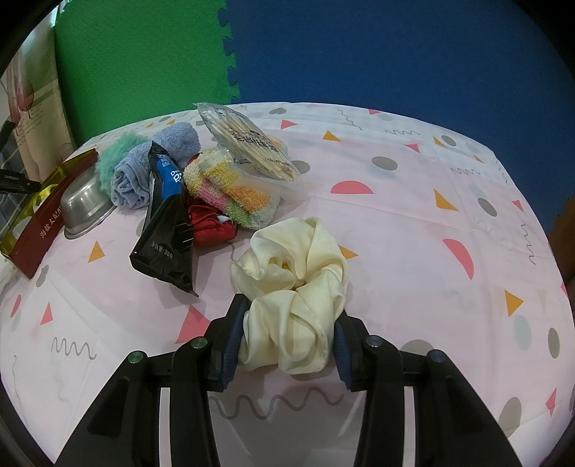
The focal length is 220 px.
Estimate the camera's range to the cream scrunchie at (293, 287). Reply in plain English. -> About 10.1 centimetres.
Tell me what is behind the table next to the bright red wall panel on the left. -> That panel is green, not red; a dark blue one is beside it.
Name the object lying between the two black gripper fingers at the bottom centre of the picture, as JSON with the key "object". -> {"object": "crumpled cloth"}
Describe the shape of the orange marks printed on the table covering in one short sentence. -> The orange marks are triangles.
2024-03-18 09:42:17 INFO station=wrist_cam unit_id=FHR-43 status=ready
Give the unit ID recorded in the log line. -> FHR-43
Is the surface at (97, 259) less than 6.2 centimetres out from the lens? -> No.
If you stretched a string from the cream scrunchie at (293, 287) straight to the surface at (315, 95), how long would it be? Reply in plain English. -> roughly 40.1 centimetres
